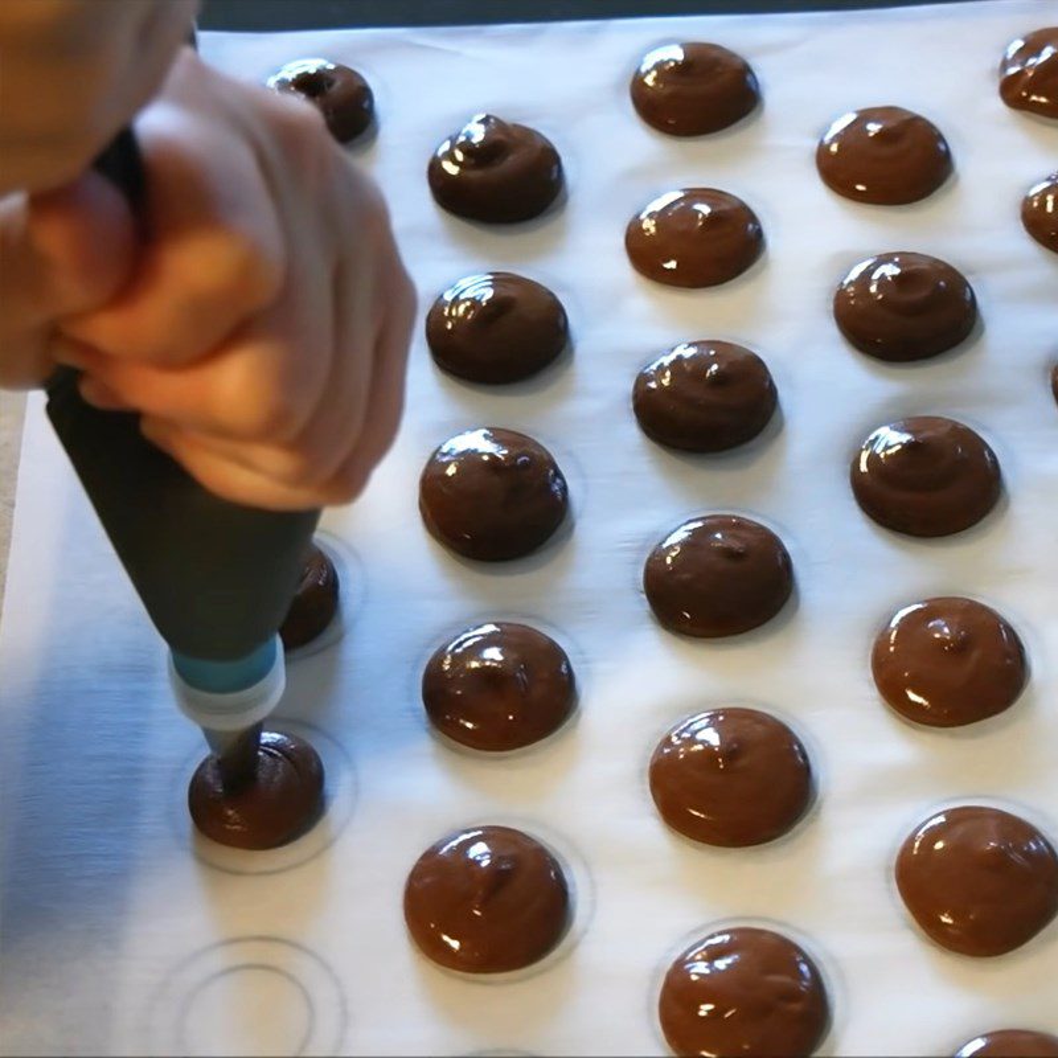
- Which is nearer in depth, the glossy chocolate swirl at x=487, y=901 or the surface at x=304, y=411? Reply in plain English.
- The surface at x=304, y=411.
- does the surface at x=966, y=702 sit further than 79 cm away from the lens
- no
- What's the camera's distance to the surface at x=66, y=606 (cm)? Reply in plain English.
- It's 58.8 cm away.
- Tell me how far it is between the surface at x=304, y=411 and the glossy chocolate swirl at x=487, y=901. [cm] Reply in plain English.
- I'd say 17.3 cm.
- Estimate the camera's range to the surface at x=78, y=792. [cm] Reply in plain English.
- Roughly 55.3 cm.
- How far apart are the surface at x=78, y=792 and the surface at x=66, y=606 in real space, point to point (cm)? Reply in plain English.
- Straight line: 5.6 cm.
